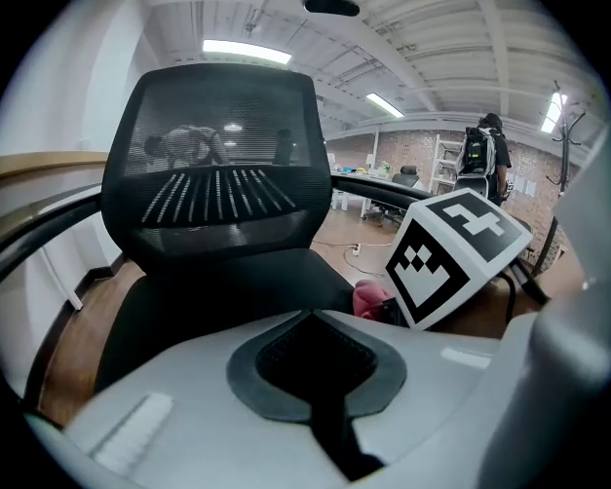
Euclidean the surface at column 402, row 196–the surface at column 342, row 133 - 5988 mm
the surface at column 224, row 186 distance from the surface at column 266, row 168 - 95 mm
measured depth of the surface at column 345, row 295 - 277 mm
